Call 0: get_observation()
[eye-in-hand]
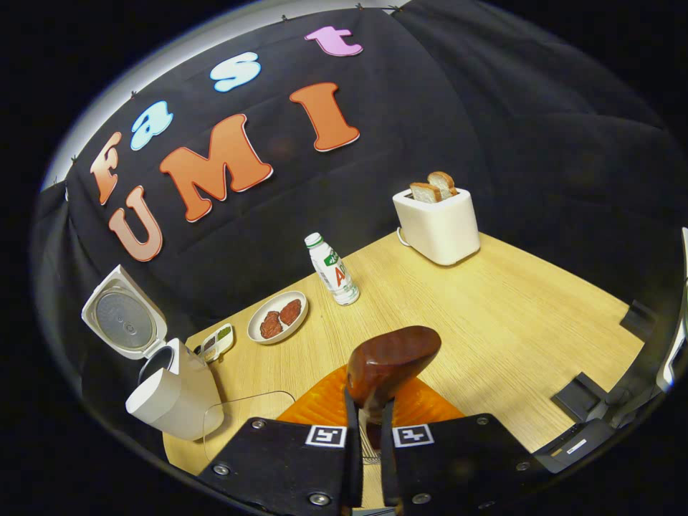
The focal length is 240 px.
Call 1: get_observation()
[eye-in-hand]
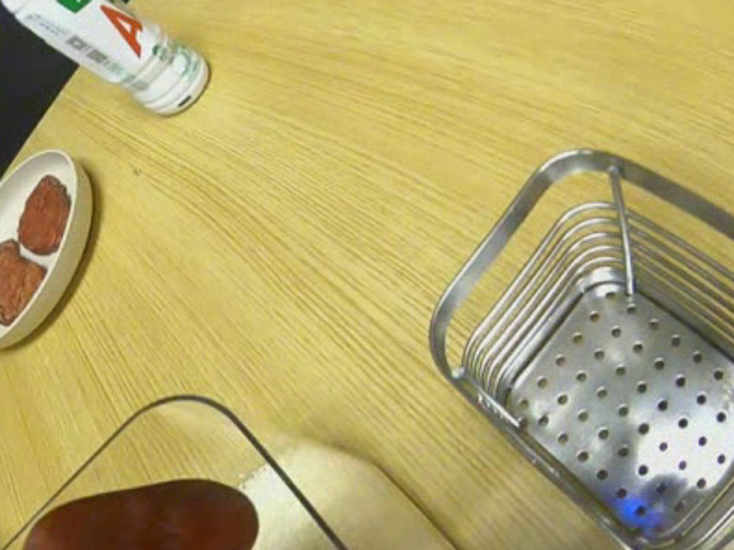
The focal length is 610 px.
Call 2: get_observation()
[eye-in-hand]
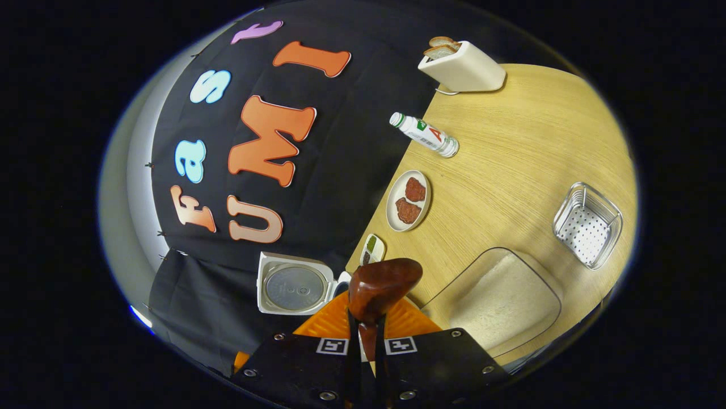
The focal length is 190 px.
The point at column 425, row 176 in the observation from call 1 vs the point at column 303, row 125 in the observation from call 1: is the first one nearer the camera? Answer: yes
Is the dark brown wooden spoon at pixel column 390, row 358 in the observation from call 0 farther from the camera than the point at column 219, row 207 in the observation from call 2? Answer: no
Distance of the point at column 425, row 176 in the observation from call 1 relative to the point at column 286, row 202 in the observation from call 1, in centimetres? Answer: 8.9 centimeters
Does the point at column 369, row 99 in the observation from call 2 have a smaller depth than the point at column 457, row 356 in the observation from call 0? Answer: no
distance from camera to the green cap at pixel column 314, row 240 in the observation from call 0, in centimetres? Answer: 47.6 centimeters
